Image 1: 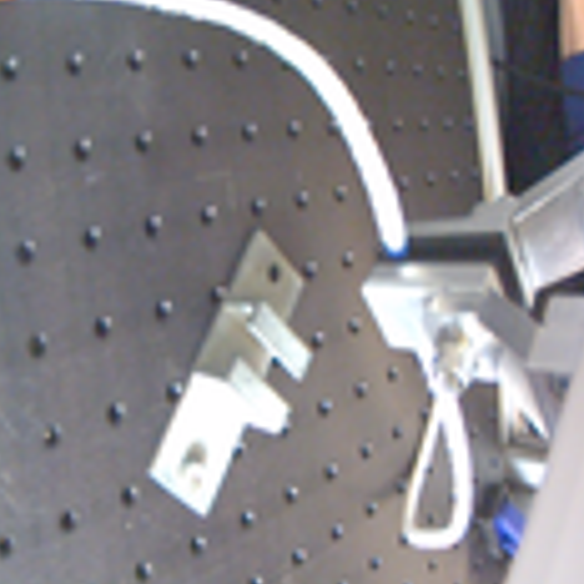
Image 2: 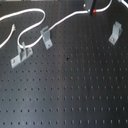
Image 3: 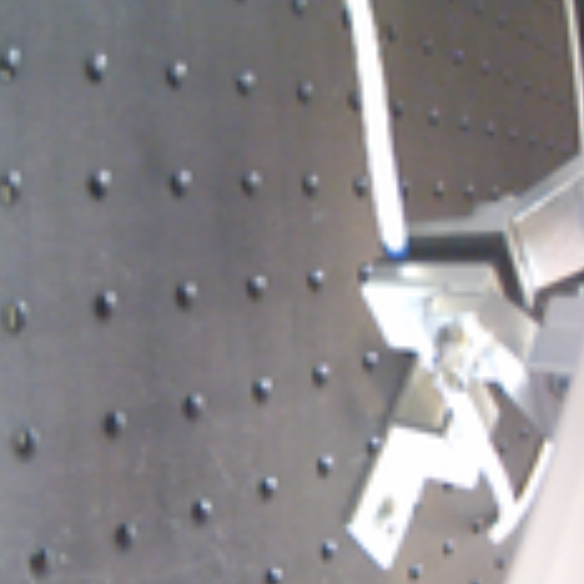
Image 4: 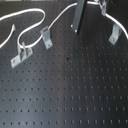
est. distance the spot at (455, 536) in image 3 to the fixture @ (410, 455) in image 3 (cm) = 5.6
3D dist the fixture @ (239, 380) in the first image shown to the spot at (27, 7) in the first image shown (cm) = 12.7
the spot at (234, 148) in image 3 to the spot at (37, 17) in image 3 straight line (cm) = 6.6
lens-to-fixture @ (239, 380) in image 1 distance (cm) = 18.8
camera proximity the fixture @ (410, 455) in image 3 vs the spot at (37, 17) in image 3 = spot at (37, 17) in image 3
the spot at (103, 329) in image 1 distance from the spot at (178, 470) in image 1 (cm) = 5.0
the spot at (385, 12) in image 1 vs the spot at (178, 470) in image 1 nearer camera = spot at (178, 470) in image 1
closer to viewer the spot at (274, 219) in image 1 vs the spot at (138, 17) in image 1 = spot at (138, 17) in image 1
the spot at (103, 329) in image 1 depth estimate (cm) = 18.7
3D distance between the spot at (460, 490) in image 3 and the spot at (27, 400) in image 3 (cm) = 19.2
